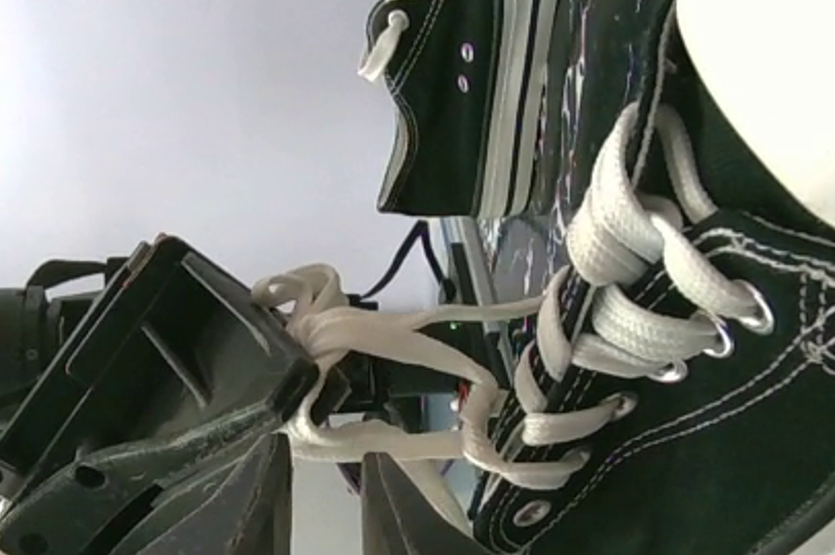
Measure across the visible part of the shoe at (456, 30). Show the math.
True span ≈ 8.1 cm
Opposite edges: (371, 18), (546, 43)
Span in the image = √((546 - 371)² + (43 - 18)²) = 177 px
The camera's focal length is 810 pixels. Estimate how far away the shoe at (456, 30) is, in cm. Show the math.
Depth = focal length × true span / span in the image = 810 × 8.1 / 177 = 37.1 cm
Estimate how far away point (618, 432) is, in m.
0.169
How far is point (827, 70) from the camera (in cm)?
9.5
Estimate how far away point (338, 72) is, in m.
0.774
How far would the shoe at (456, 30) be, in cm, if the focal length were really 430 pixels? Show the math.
Depth = focal length × true span / span in the image = 430 × 8.1 / 177 = 19.7 cm
